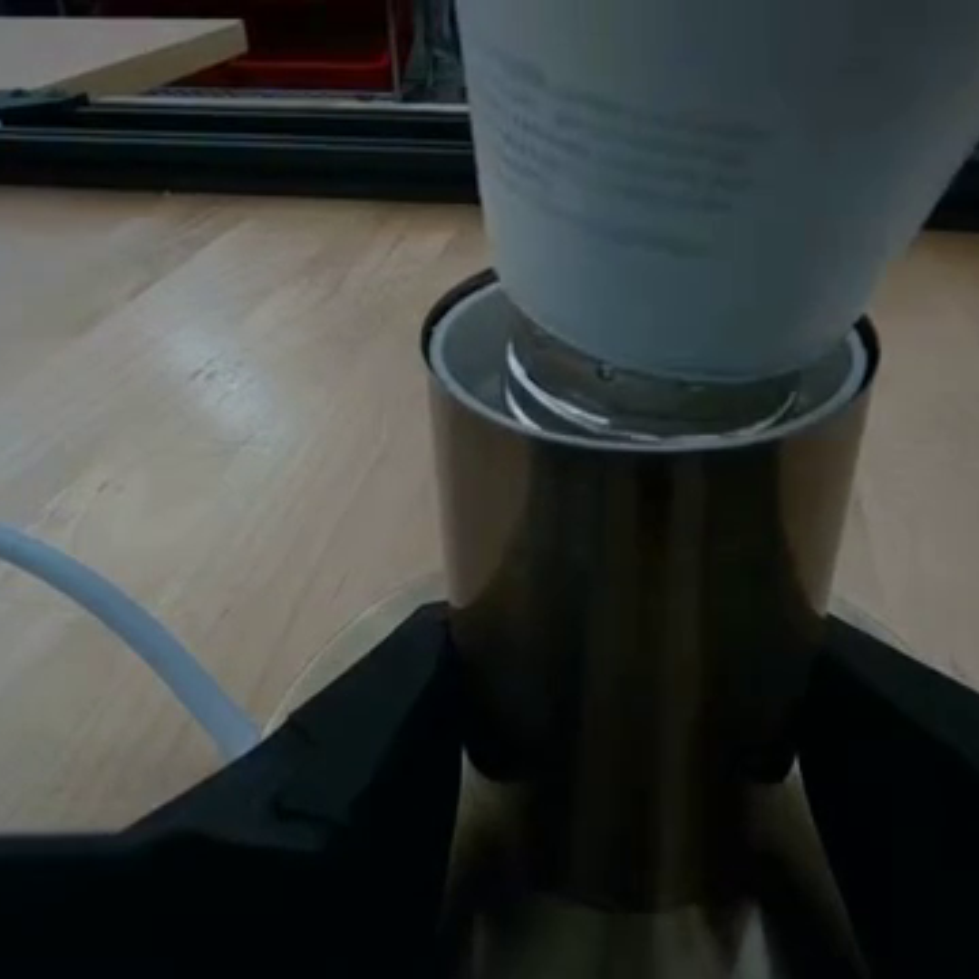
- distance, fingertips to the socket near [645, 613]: 0.035 meters.
